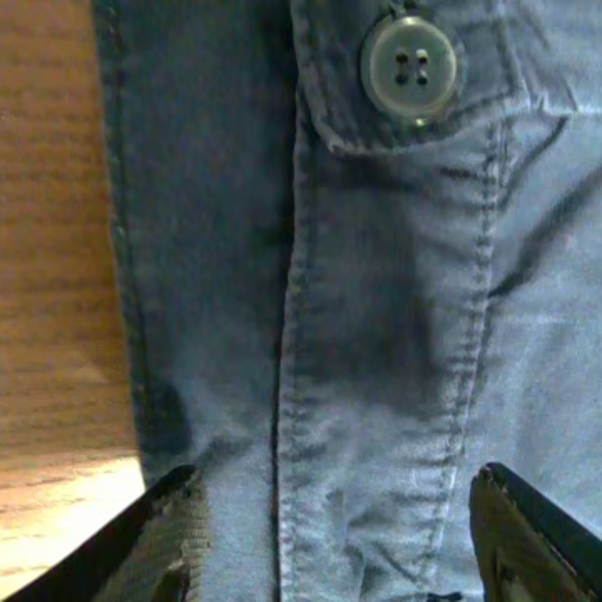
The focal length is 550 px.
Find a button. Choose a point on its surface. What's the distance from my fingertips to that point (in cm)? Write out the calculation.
Where the fingertips would meet: at (335, 493), depth ≈ 9.5 cm
Button: at (408, 66), depth ≈ 9.2 cm
Forward = object depth - fingertip depth = 9.2 - 9.5 = -0.3 cm
Right of the fingertips ≈ 1.3 cm
Down from the fingertips ≈ -7.4 cm
Total distance = √(forward² + right² + down²) = √((-0.3)² + 1.3² + (-7.4)²) = 7.5 cm
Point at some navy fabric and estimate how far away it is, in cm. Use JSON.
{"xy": [554, 295], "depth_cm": 11.5}
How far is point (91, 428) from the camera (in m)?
0.100
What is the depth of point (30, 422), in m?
0.096
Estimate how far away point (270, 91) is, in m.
0.092
